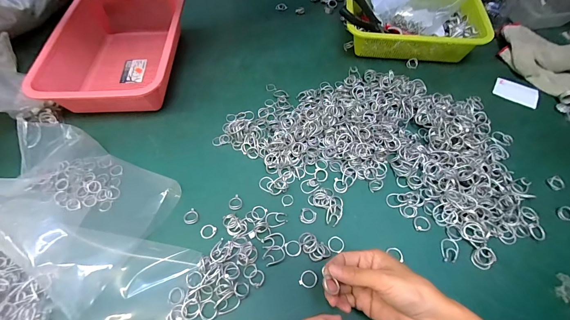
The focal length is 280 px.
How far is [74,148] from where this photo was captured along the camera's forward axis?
0.446 meters

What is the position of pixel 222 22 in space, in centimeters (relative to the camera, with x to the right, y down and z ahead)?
(-14.5, -31.9, 65.1)

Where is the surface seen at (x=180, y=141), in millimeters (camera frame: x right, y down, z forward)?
(-181, -32, 487)

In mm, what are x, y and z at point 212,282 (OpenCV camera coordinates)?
(-92, 157, 360)

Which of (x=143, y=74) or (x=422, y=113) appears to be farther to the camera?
(x=143, y=74)

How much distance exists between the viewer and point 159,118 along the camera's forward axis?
0.515 meters

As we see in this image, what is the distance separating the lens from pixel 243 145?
0.475 metres

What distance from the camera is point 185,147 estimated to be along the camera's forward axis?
0.478 meters

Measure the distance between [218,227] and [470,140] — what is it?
0.421 m

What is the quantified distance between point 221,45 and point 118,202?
0.389 metres

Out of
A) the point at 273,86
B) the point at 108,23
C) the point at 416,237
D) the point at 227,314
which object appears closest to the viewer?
the point at 227,314

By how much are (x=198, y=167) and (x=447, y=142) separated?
1.313 feet

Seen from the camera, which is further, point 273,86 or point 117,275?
point 273,86

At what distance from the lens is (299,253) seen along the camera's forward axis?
38.2 cm

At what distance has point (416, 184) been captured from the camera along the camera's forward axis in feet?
1.411

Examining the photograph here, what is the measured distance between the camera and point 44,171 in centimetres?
43.6

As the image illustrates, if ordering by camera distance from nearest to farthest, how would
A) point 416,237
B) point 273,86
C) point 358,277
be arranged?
point 358,277
point 416,237
point 273,86

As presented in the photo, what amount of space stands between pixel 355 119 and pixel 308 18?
13.32 inches

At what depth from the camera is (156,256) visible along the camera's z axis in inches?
14.96

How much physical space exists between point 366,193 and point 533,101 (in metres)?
0.392

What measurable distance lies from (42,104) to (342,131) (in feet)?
1.716

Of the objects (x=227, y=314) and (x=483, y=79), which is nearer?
(x=227, y=314)

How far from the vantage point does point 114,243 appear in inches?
15.25
